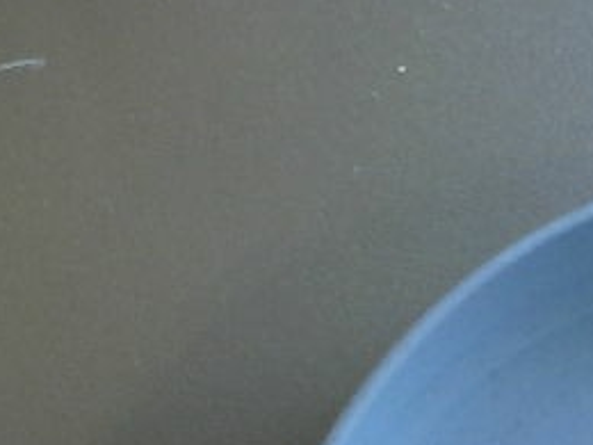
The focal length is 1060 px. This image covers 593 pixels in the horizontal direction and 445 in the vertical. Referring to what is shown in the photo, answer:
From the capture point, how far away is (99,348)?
18.1 cm

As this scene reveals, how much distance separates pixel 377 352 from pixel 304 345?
0.014 m

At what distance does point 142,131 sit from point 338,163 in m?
0.038

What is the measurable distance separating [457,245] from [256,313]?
43 millimetres

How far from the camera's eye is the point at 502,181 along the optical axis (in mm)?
216

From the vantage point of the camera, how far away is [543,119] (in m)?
0.223

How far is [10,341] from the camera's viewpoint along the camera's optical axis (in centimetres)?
17.7

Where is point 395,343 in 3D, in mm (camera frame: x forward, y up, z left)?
(197, -22, -18)

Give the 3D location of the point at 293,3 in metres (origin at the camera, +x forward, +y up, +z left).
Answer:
(0.217, 0.044, 0.001)

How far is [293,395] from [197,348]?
1.9 centimetres

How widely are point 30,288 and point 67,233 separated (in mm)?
12

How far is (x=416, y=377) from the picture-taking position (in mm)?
170

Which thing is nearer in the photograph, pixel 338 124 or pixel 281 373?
pixel 281 373

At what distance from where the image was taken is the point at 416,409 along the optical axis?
174 millimetres

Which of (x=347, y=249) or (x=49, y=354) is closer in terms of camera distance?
(x=49, y=354)

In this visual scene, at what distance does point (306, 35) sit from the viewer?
0.706ft

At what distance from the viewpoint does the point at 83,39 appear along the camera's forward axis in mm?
202

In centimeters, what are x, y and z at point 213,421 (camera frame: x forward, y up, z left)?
(18.2, -3.4, 1.4)

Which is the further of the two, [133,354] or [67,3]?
[67,3]

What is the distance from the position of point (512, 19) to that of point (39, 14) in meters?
0.099

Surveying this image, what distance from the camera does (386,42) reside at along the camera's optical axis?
0.220 meters
